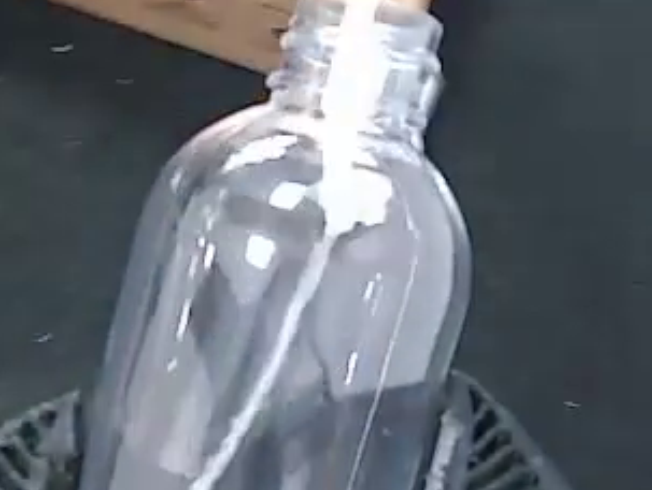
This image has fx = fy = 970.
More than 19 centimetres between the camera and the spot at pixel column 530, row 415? Yes.
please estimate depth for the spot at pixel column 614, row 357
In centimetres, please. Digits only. 28.8
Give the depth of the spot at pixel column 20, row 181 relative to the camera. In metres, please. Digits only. 0.265
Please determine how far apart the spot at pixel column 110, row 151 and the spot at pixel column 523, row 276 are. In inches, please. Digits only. 4.9
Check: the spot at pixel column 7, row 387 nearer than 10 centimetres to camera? No.
